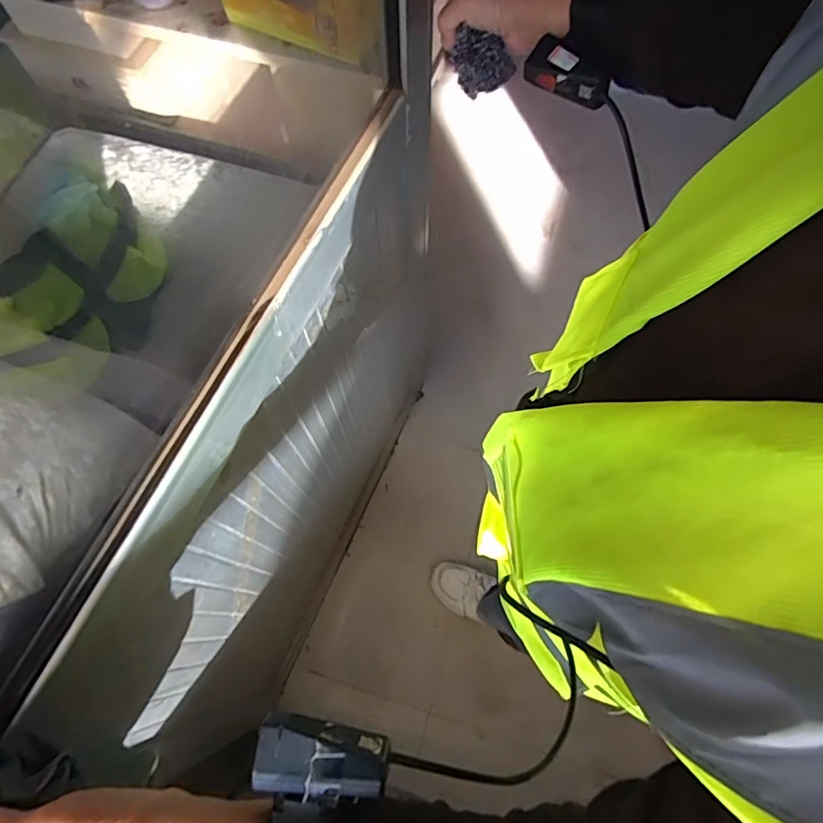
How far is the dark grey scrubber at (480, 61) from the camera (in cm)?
52.2
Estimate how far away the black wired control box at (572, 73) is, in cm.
42.9
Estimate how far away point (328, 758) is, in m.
0.265
